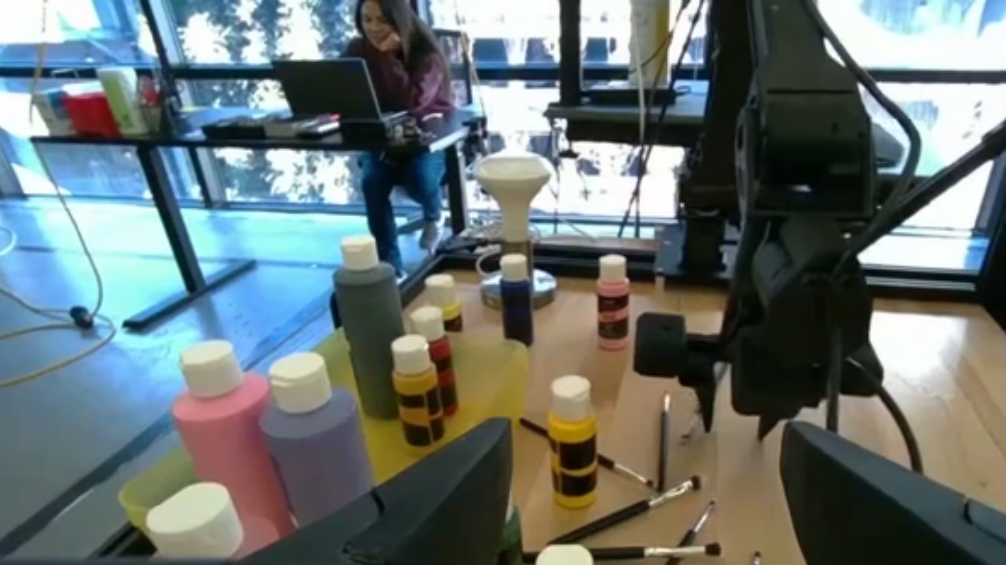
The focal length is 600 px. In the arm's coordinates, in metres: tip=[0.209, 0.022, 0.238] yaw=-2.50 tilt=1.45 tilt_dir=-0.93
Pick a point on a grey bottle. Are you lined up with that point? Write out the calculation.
Grey bottle: pixel (367, 285)
Going straight down, the gripper lands: below the picture
Error right in the picture: about -0.186 m
Error up in the picture: about 0.360 m
Picture right, in the arm's axes = (cos(yaw), sin(yaw)) = (cos(-2.50), sin(-2.50)) = (-0.801, -0.598)
Picture up, in the arm's axes = (-sin(yaw), cos(yaw)) = (0.598, -0.801)
Move = error right * picture right + error up * picture up = -0.186 * (-0.801, -0.598) + 0.360 * (0.598, -0.801) = (0.364, -0.177) m
Goal = tip + move = (0.209, 0.022) + (0.364, -0.177) = (0.573, -0.155) m
Distance to move = sqrt(0.364^2 + (-0.177)^2) = 0.405 m
Lined up (within 0.02 m)? 0.405 >= 0.02, so no
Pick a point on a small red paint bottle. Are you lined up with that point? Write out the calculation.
Small red paint bottle: pixel (428, 315)
Going straight down, the gripper lands: below the picture
Error right in the picture: about -0.143 m
Error up in the picture: about 0.373 m
Picture right, in the arm's axes = (cos(yaw), sin(yaw)) = (cos(-2.50), sin(-2.50)) = (-0.801, -0.598)
Picture up, in the arm's axes = (-sin(yaw), cos(yaw)) = (0.598, -0.801)
Move = error right * picture right + error up * picture up = -0.143 * (-0.801, -0.598) + 0.373 * (0.598, -0.801) = (0.338, -0.213) m
Goal = tip + move = (0.209, 0.022) + (0.338, -0.213) = (0.547, -0.191) m
Distance to move = sqrt(0.338^2 + (-0.213)^2) = 0.400 m
Lined up (within 0.02 m)? 0.400 >= 0.02, so no
